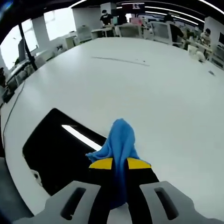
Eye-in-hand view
Is the spot at pixel column 132, row 153 further back in the scene than the spot at pixel column 123, row 37?
(A) Yes
(B) No
-> B
I'd like the distance from the camera to the blue cleaning cloth at column 118, row 142.
(A) 0.111 m
(B) 0.225 m
-> A
Need depth of the spot at pixel column 67, row 114 from the camera.
(A) 0.210 m
(B) 0.049 m
(C) 0.101 m
(D) 0.024 m
-> A
How far away does the spot at pixel column 52, row 46 sit from the point where this was shot?
(A) 3.095 m
(B) 5.263 m
-> A
If I'm looking through this camera, how far away is the spot at pixel column 147, row 75?
(A) 0.280 m
(B) 0.435 m
(C) 0.677 m
(D) 1.052 m
-> A
